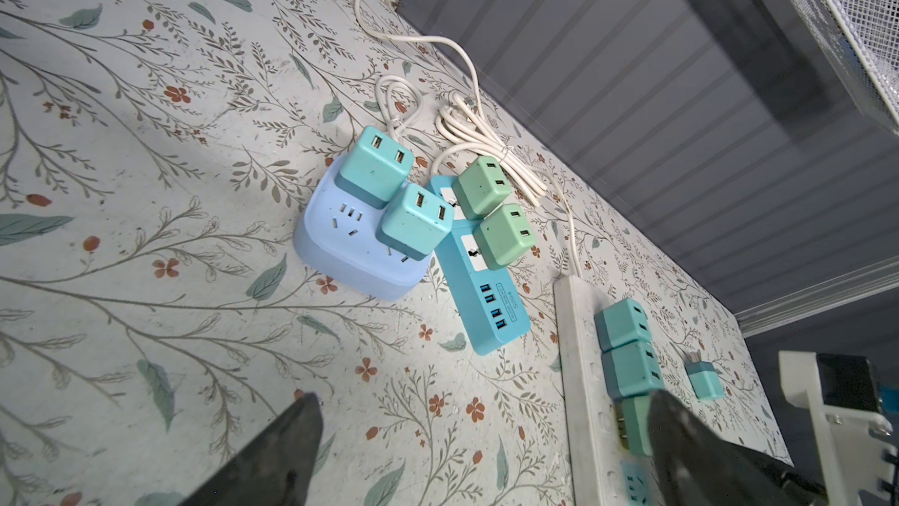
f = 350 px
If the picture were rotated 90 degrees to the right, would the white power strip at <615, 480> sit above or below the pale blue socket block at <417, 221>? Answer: below
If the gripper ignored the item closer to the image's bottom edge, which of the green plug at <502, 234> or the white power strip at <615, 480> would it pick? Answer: the green plug
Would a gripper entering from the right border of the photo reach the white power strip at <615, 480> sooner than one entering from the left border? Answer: yes
